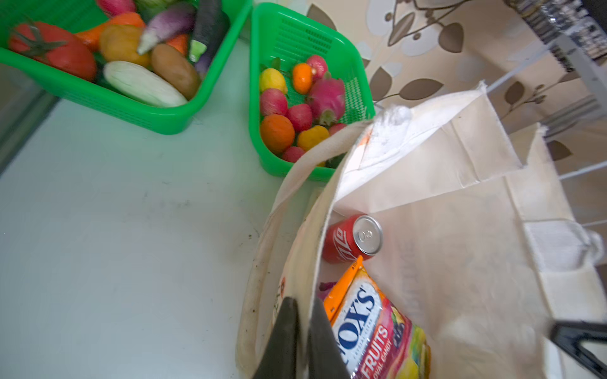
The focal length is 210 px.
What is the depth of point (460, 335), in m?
0.240
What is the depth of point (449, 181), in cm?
20.7
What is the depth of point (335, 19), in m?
0.490
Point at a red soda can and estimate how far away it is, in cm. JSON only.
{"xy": [355, 237], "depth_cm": 29.0}
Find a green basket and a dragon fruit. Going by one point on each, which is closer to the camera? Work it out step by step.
Green basket: pixel (287, 36), depth ≈ 49.5 cm
Dragon fruit: pixel (325, 100), depth ≈ 42.8 cm
Comparison: 42.8 < 49.5
Closer to the camera: dragon fruit
